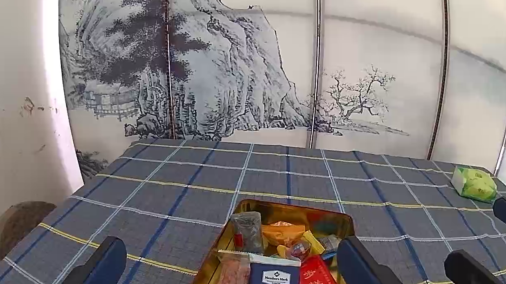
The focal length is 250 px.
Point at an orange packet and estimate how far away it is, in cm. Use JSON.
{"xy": [282, 231], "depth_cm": 34.6}
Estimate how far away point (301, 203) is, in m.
0.46
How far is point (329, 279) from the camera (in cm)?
27.7
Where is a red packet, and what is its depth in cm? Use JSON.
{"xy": [317, 282], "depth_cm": 27.7}
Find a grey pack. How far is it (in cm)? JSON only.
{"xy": [247, 231], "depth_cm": 32.4}
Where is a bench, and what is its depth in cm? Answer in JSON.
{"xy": [160, 198], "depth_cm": 47.9}
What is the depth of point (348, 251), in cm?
9.3
